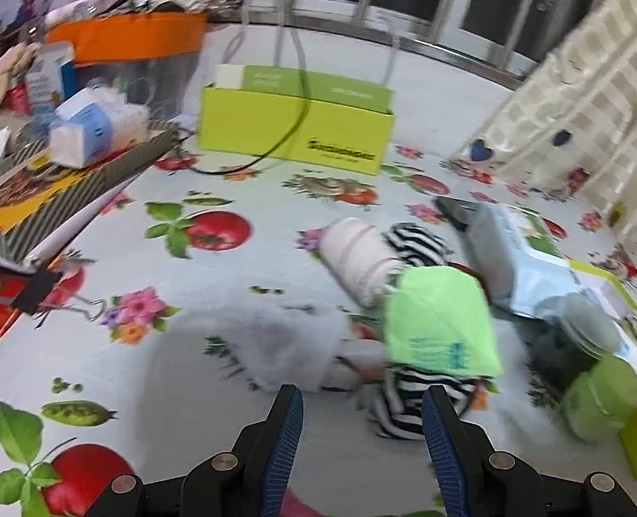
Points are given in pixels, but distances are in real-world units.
- straight-line distance pixel 270,250 to pixel 574,80: 25.3 inches.
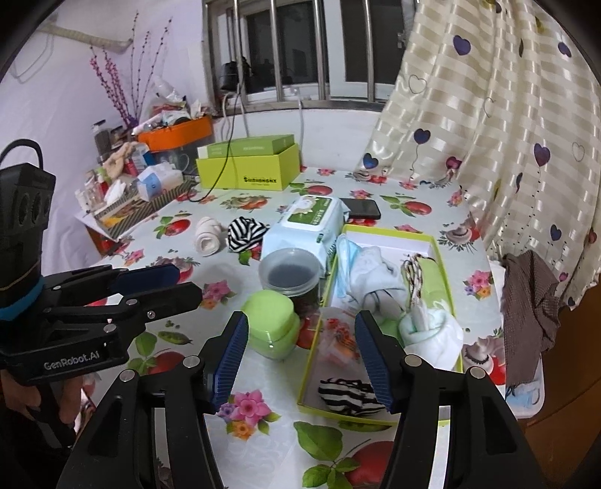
- straight-line distance pixel 302,420 to pixel 420,341: 5.2 inches.
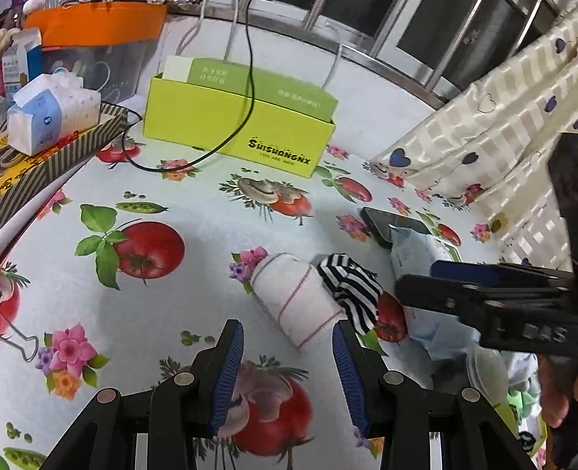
- straight-line distance pixel 370,135 to pixel 174,283: 19.8 inches.
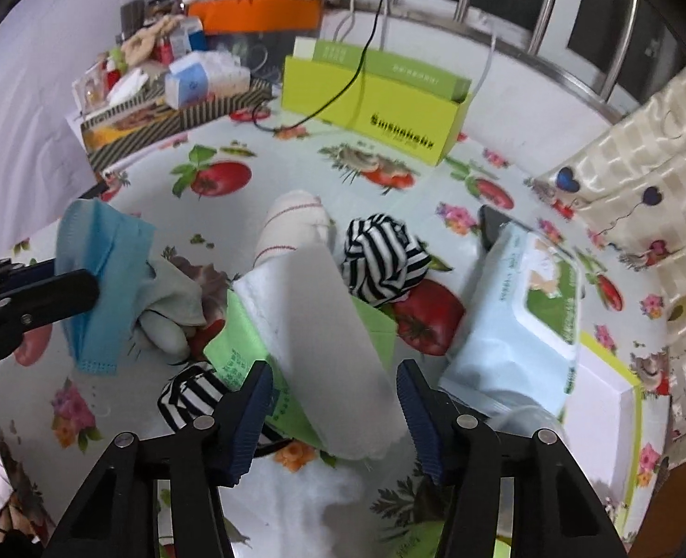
- straight-line distance pixel 413,486 to pixel 268,339: 4.9 inches.
